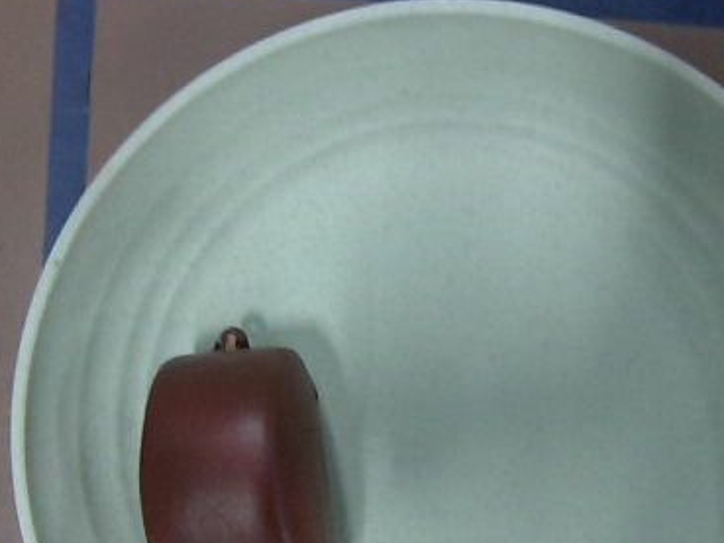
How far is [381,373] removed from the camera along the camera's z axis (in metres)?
0.222

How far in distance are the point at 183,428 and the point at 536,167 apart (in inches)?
3.96

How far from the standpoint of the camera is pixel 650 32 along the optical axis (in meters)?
0.216

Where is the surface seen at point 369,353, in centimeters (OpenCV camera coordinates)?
(0.2, 2.0, 22.3)

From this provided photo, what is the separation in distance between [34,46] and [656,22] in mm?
152

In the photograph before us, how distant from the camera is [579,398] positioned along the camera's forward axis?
0.710 ft

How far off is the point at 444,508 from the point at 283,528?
0.158ft

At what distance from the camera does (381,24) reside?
19.9cm

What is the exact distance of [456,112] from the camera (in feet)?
0.708

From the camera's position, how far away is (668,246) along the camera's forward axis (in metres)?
0.211

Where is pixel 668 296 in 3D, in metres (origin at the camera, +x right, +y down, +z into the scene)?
(0.073, 0.006, 0.212)

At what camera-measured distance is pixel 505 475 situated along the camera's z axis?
0.719 feet

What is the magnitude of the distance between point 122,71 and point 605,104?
0.385ft

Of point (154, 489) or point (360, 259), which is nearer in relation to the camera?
point (154, 489)

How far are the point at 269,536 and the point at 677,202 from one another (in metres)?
0.119

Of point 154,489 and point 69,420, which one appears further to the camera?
point 69,420

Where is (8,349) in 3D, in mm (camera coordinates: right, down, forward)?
(-89, 20, 238)

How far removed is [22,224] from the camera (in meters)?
0.237

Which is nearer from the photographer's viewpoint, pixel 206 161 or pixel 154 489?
pixel 154 489

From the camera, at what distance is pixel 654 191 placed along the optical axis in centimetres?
21.0

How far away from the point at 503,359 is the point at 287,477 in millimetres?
61
